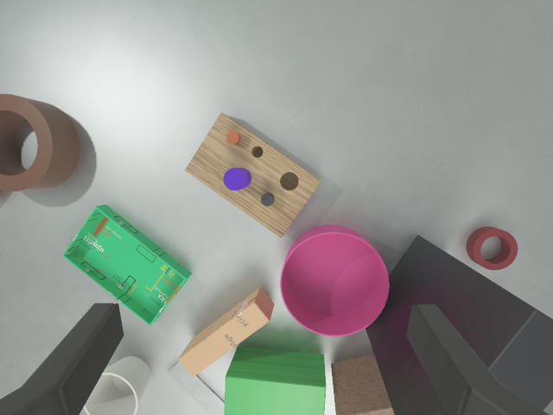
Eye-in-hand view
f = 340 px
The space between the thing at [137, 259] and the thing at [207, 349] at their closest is 5 centimetres.
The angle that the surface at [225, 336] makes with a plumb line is 90 deg.
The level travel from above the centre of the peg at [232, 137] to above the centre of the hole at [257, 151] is 3 centimetres.
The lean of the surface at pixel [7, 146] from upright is 0 deg.
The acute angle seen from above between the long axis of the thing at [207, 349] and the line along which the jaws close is 40 deg.
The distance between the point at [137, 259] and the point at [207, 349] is 15 centimetres.
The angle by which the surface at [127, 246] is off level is 0 deg.
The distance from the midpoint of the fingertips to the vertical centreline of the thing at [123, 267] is 24 centimetres.
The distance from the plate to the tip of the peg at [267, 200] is 1 centimetre.
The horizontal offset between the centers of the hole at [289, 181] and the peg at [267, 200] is 3 centimetres.
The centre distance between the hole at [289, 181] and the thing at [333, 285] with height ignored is 12 centimetres.
